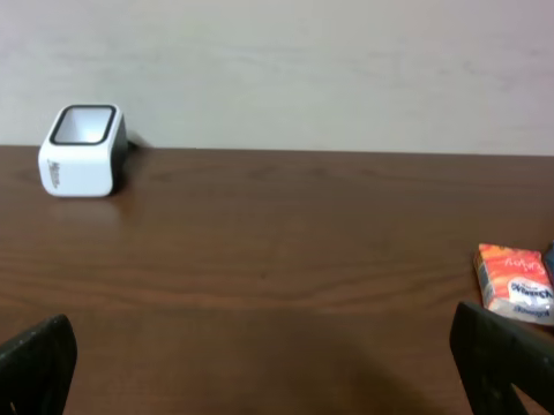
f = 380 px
depth to point (46, 266) = 35 centimeters
point (306, 314) or point (462, 332) farther away = point (306, 314)
measured depth of point (140, 68) = 54 centimeters
estimated 3D distance, point (65, 308) to point (2, 70) = 43 centimeters
point (462, 332) → point (136, 362) length = 25 centimeters
point (2, 70) z distance from camera = 53 centimeters
